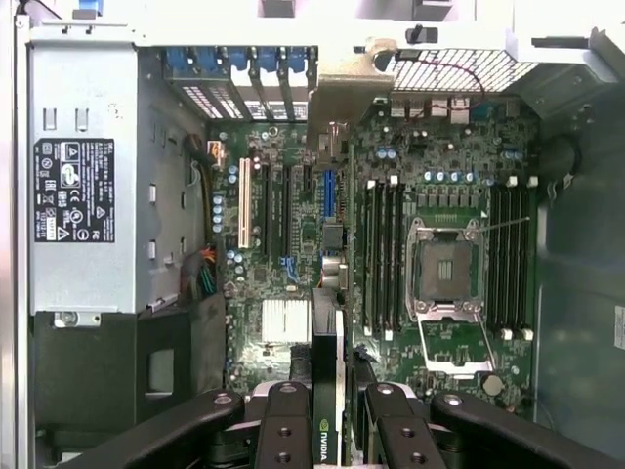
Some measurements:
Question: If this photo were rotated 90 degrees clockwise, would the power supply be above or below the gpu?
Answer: above

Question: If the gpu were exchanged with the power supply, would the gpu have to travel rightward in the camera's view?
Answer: no

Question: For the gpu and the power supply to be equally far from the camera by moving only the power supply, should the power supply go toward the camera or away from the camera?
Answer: toward the camera

